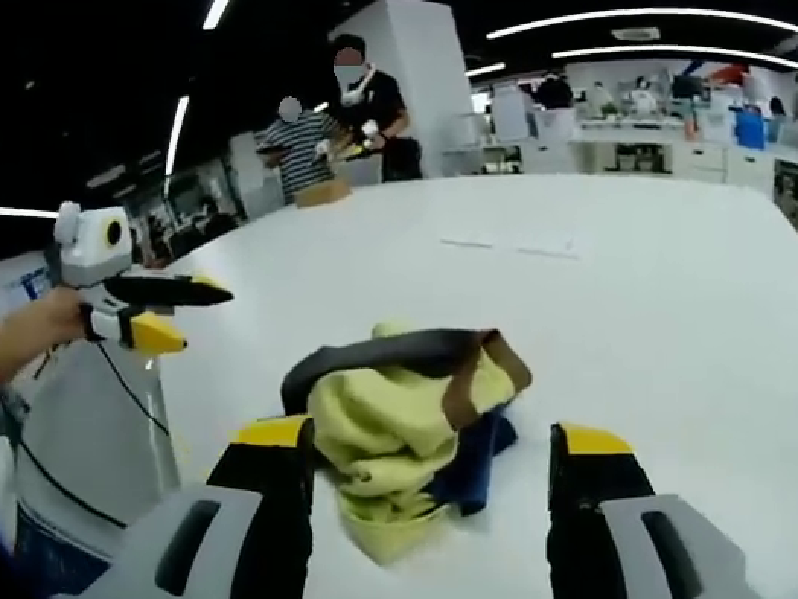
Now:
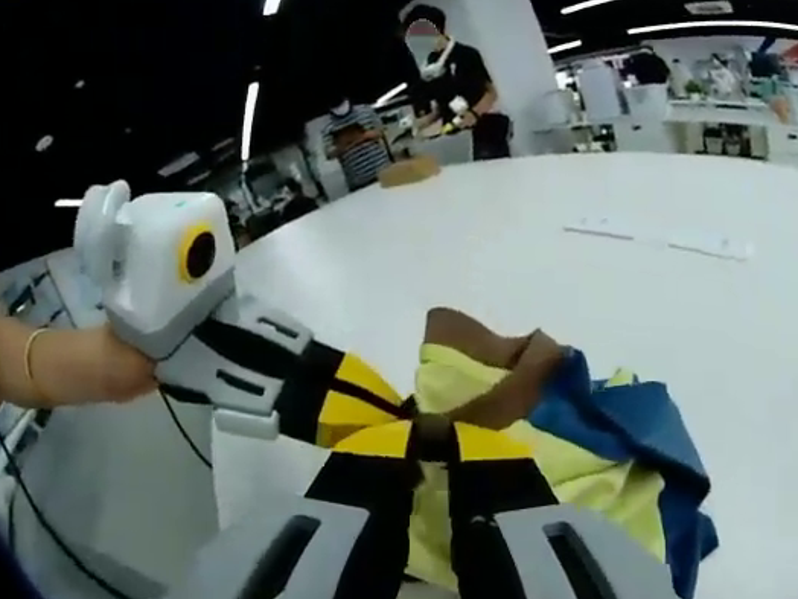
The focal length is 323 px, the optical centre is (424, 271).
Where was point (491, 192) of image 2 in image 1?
[389, 213]
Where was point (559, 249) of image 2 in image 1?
[431, 257]
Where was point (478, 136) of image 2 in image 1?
[388, 159]
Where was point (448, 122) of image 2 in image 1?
[360, 145]
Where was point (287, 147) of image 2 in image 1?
[210, 161]
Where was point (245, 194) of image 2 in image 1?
[168, 210]
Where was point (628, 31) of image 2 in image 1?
[553, 55]
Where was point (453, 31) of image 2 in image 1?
[374, 58]
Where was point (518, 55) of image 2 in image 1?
[438, 78]
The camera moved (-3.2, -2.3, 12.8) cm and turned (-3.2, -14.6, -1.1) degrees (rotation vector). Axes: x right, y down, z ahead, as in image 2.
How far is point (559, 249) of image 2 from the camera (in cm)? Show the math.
In image 1: (431, 257)
Lens distortion: too large to triangulate
Depth by eye ≈ 42.2 cm
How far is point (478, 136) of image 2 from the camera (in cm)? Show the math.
In image 1: (388, 159)
Lens distortion: too large to triangulate
Depth by eye ≈ 151.5 cm
